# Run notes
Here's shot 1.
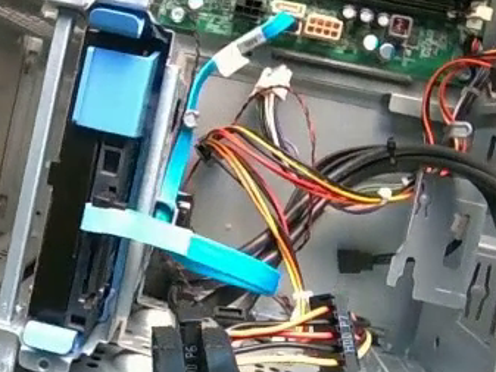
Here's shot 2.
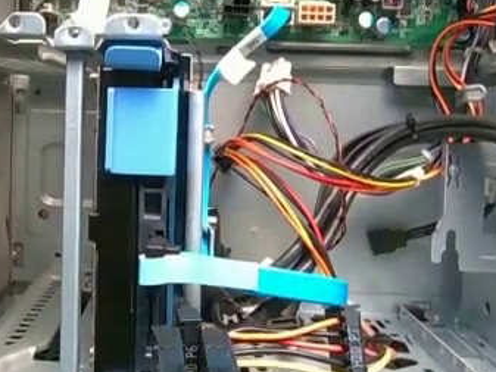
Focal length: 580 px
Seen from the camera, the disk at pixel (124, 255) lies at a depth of 18.0 cm.
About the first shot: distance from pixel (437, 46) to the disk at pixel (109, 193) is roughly 21.7 cm
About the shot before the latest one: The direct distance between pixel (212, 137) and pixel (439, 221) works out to 11.6 cm.
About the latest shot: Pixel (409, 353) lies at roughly 29.9 cm from the camera.
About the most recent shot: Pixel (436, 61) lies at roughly 32.7 cm from the camera.
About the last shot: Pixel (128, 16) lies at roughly 16.6 cm from the camera.
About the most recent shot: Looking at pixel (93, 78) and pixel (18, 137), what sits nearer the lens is pixel (93, 78).
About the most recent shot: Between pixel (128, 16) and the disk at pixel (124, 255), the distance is 7.3 cm.
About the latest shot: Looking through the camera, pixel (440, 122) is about 27.8 cm away.
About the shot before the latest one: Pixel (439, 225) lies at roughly 29.4 cm from the camera.
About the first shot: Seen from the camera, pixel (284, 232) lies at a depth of 28.6 cm.
